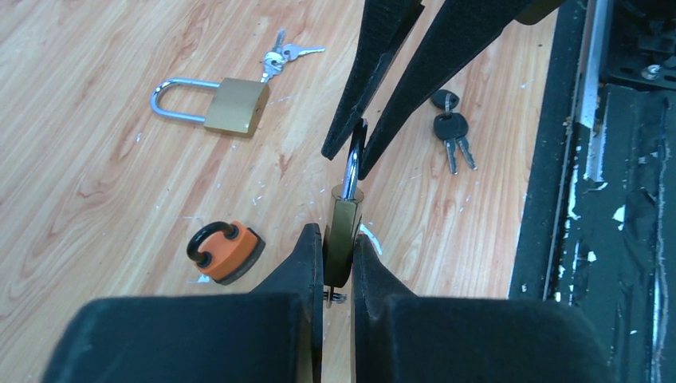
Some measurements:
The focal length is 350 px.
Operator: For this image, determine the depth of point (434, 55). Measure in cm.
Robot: roughly 8.5 centimeters
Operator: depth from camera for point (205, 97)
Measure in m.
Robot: roughly 0.341 meters
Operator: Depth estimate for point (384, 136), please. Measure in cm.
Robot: roughly 10.6 centimeters
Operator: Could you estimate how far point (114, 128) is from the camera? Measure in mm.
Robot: roughly 336 millimeters
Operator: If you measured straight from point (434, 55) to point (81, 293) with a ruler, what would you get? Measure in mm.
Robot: roughly 323 millimeters
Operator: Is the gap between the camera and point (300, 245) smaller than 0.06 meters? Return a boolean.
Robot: false
